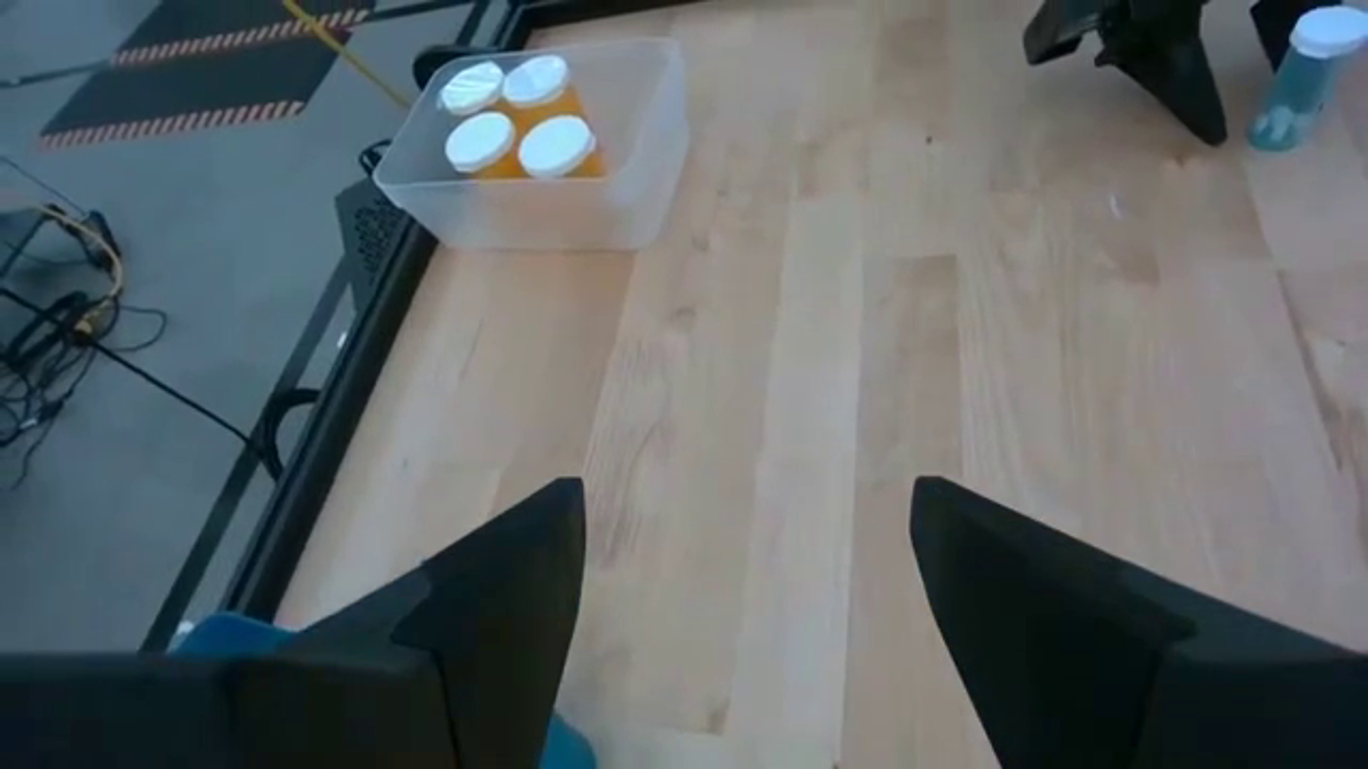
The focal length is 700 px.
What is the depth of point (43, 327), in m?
2.149
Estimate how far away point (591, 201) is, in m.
0.399
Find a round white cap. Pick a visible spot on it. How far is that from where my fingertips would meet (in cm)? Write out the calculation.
Where the fingertips would meet: at (753, 512), depth ≈ 11.0 cm
Round white cap: at (482, 137), depth ≈ 42.5 cm
Ahead = object depth − fingertip depth = 42.5 − 11.0 = 31.5 cm
Right of the fingertips ≈ -13.8 cm
Down from the fingertips ≈ -17.5 cm
Straight-line distance = √(ahead² + right² + down²) = √(31.5² + (-13.8)² + (-17.5)²) = 38.6 cm
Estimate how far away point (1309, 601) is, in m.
0.252
